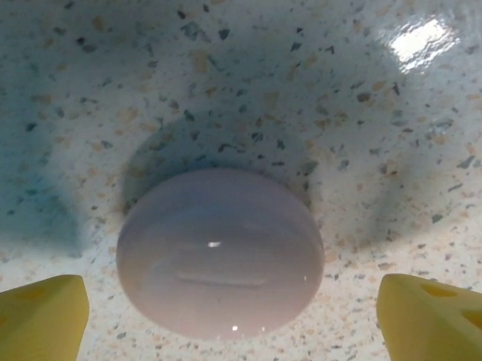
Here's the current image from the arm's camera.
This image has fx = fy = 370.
What's the offset between my fingertips and the pale pink pebble-like charging case at (220, 266), per axis of my own frame? Answer in a sentence.
The move that takes the tool tip to the pale pink pebble-like charging case at (220, 266), in its own frame, is 0.1 inches to the left, 0.6 inches up and 0.2 inches back.
